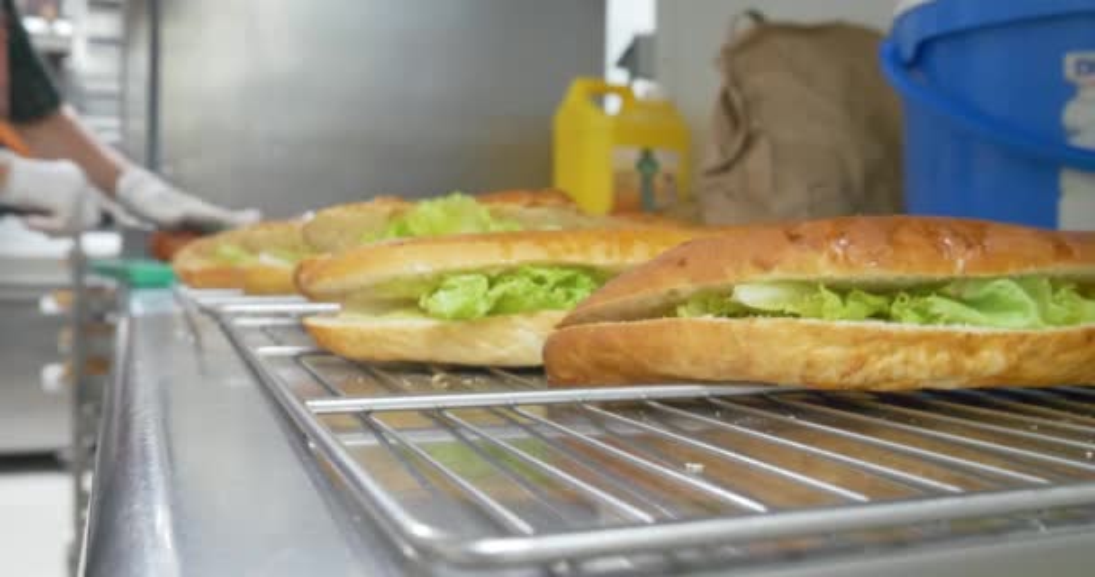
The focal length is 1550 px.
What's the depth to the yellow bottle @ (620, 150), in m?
1.993 metres
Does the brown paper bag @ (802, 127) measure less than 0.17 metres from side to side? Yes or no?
no
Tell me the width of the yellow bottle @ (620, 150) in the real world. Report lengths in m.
0.171 metres
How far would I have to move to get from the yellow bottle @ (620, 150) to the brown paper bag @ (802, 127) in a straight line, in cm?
33.6 centimetres
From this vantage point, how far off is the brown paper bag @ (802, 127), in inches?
67.5 inches
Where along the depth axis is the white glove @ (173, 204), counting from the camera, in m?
2.147 metres
